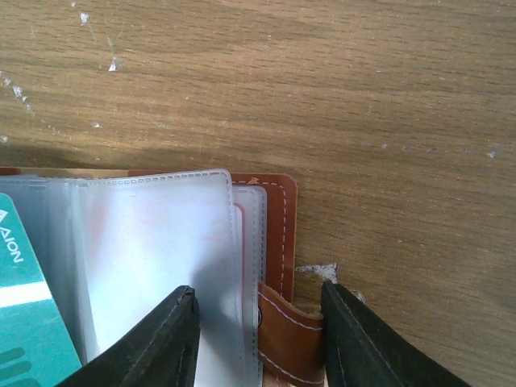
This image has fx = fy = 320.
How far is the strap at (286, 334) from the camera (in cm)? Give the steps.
True size ≈ 1.8 cm
Endpoints: (258, 334), (322, 334)
Size in pixels = 322 - 258 = 64 px
Depth = focal length · true size / size in pixels = 320 · 1.8 / 64 = 9.0 cm
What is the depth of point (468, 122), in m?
0.089
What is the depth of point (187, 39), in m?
0.105
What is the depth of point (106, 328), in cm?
10.1
